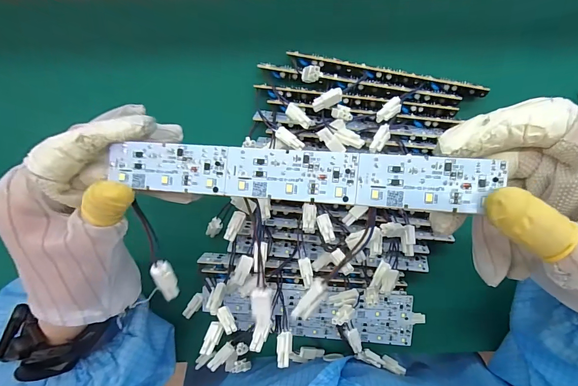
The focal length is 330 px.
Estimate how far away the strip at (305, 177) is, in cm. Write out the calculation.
Endpoints: (110, 162), (506, 185)
Actual span: about 18.8 cm
Apparent span = sqrt((506 - 110)^2 + (185 - 162)^2) = 397 px
Distance = focal length * actual span / apparent span = 330 * 18.8 / 397 = 15.6 cm
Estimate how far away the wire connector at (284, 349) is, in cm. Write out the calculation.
Endpoints: (285, 330), (283, 368)
Actual span: about 2.9 cm
Apparent span = sqrt((285 - 283)^2 + (368 - 330)^2) = 38 px
Distance = focal length * actual span / apparent span = 330 * 2.9 / 38 = 25.2 cm
